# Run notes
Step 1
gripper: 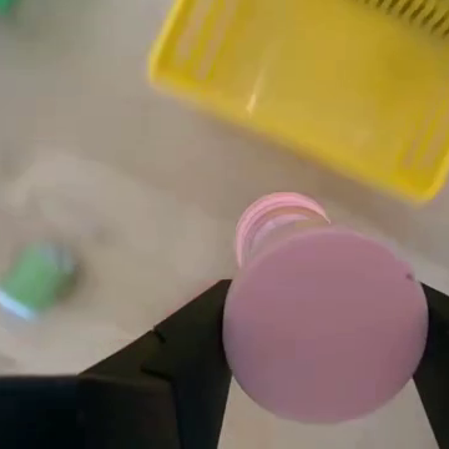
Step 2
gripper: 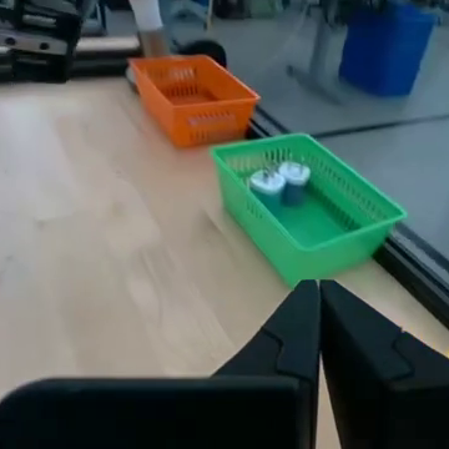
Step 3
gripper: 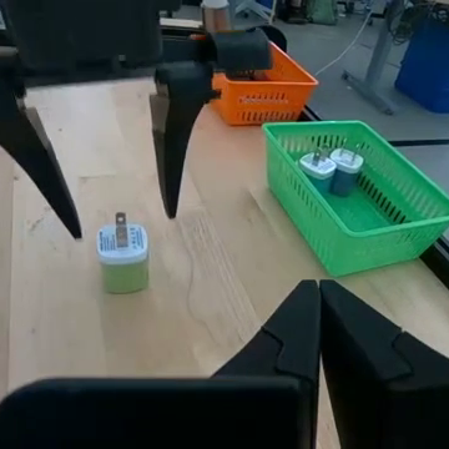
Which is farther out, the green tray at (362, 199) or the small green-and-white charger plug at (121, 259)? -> The green tray.
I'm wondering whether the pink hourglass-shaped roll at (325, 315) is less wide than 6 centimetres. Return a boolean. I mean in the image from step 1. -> True
